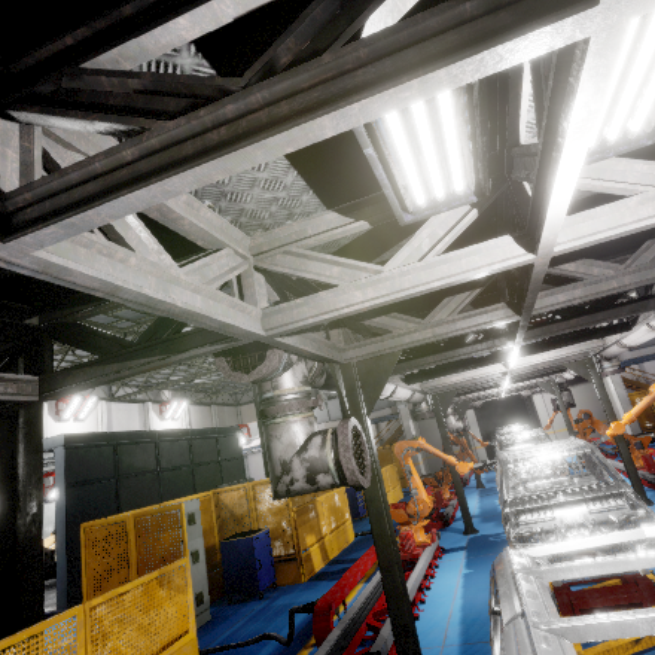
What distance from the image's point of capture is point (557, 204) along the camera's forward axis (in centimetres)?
221

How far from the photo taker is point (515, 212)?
10.4 ft

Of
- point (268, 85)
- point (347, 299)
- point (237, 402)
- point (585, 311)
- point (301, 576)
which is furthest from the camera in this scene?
point (237, 402)

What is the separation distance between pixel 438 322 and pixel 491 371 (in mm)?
6063

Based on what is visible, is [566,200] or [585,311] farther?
[585,311]

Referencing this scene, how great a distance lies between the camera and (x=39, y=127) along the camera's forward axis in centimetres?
188

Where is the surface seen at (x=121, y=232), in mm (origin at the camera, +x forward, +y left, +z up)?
(2245, 977, 457)

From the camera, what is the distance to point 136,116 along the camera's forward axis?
154cm

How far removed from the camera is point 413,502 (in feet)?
34.0

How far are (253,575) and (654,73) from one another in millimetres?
10842

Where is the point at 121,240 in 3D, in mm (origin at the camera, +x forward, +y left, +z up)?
(2264, 984, 425)

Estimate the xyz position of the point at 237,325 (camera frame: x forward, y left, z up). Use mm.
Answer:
(3095, 580, 28)

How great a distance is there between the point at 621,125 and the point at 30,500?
7.45 m

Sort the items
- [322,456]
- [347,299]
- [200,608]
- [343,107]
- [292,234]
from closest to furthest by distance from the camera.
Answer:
[343,107], [347,299], [292,234], [322,456], [200,608]

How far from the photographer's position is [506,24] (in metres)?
1.20

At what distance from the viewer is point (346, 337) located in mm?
5815

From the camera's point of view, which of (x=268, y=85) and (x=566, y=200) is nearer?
(x=268, y=85)

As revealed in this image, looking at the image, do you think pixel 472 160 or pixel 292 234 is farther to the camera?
pixel 292 234

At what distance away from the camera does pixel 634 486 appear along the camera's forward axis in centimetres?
1096

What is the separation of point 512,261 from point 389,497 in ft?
60.0

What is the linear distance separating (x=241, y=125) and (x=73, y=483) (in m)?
15.0

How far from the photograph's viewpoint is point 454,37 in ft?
4.07

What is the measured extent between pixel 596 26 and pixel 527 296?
119 inches
